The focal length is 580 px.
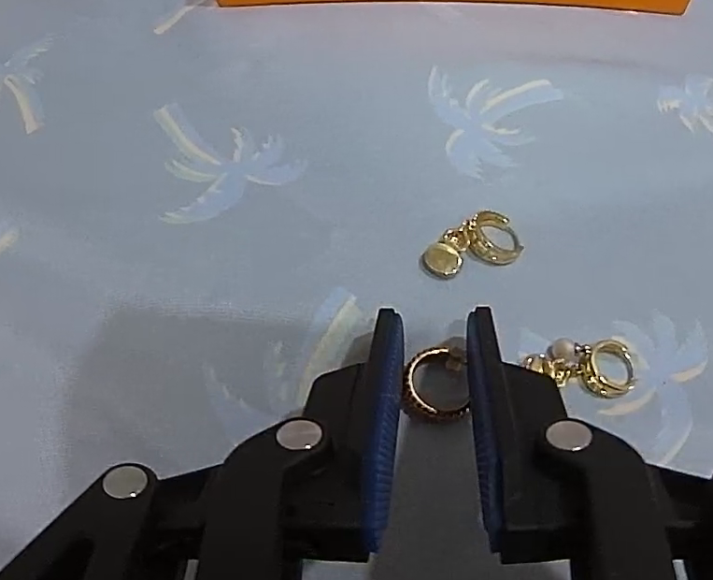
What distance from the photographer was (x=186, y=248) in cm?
14.6

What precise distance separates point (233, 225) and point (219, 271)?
0.047 ft

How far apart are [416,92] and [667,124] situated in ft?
0.292

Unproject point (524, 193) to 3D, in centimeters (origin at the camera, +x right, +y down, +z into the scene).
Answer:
(4.8, -2.7, 15.6)

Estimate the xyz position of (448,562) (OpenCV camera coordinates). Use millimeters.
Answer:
(17, 58, 110)

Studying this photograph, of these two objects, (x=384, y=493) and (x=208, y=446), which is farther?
(x=208, y=446)

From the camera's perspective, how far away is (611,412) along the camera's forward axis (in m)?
0.124

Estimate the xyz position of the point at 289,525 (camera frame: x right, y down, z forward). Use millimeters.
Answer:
(-10, 33, 74)

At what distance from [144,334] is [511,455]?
9.2 cm

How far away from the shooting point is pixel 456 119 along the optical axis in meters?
0.170

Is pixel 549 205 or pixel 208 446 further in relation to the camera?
pixel 549 205

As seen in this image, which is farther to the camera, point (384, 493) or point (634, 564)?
point (384, 493)

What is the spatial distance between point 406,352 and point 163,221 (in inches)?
2.91

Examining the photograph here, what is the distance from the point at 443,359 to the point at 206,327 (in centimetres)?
5.6

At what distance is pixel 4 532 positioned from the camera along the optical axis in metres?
0.108

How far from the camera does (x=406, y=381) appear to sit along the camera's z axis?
0.128m

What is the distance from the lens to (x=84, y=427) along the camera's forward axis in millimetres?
122

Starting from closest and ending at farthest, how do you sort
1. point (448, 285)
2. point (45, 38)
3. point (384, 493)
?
point (384, 493) < point (448, 285) < point (45, 38)

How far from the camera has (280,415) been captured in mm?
126

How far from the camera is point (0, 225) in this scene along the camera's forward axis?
148 mm

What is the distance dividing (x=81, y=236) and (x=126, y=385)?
4.7 centimetres

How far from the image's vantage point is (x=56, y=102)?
173mm

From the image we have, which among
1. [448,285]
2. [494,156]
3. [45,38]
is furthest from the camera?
[45,38]
